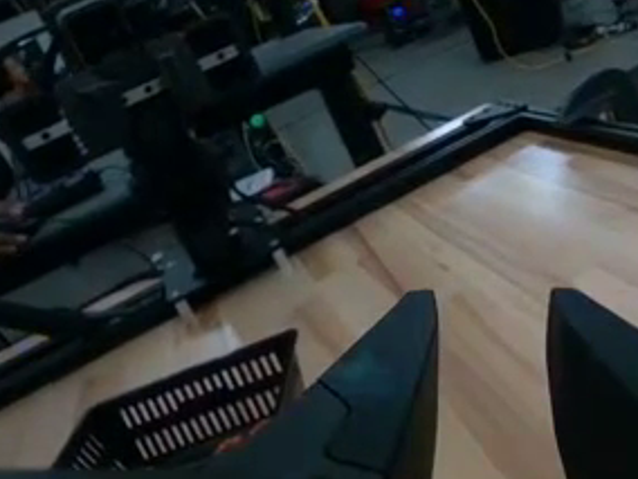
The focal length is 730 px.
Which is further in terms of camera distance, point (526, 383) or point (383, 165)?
point (383, 165)

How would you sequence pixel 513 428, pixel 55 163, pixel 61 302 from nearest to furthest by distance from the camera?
1. pixel 513 428
2. pixel 55 163
3. pixel 61 302

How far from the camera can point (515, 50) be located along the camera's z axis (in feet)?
13.990

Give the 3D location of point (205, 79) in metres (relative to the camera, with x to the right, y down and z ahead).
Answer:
(-0.087, -0.126, 0.583)

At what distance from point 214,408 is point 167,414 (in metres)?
0.030

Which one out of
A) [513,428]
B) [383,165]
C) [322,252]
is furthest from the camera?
[383,165]

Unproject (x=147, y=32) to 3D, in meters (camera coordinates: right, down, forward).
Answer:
(-0.136, -0.167, 0.600)

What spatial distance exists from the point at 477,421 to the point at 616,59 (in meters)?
3.548

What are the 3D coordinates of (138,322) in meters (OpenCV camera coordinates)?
(-0.177, 0.082, 0.765)

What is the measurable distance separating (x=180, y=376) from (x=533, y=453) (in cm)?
21.5

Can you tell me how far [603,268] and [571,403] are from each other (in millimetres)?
414

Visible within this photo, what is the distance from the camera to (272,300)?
27.18 inches

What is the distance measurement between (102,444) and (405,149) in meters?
0.531

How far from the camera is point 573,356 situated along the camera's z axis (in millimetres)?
88

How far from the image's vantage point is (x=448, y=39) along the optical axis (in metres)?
5.142

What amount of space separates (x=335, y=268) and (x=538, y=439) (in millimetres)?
357

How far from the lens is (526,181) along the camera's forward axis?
0.674 metres

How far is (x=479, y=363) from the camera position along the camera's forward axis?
1.455 ft

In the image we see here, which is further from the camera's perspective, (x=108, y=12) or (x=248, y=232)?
(x=248, y=232)

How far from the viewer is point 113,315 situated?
77.8 cm

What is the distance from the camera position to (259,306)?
693 mm

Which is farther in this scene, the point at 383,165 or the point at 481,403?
the point at 383,165

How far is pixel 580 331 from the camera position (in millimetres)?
86
